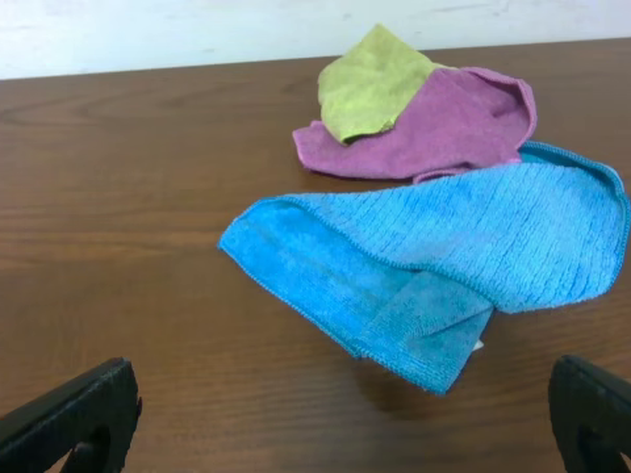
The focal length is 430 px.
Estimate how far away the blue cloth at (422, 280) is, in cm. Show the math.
True size: about 23.4 cm
Edge pixels: (296, 308), (625, 237)
Apparent size = sqrt((625 - 296)^2 + (308 - 237)^2) = 337 px
Depth = focal length * true size / apparent size = 430 * 23.4 / 337 = 29.9 cm
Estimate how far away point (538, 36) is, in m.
0.584
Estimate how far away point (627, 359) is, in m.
0.248
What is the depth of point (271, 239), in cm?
31.6
